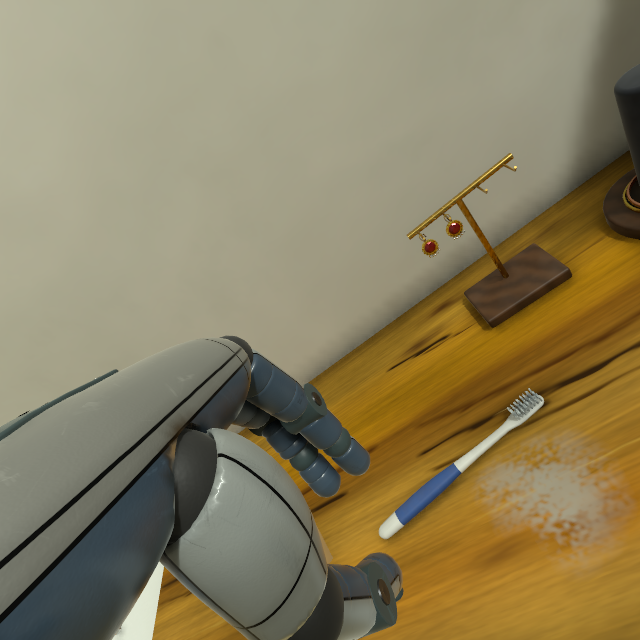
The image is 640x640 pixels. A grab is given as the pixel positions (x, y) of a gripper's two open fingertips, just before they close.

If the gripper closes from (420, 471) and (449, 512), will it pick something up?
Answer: Yes

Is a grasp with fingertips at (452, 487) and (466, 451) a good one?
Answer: No

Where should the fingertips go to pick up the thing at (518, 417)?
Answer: [[448, 454], [471, 484]]

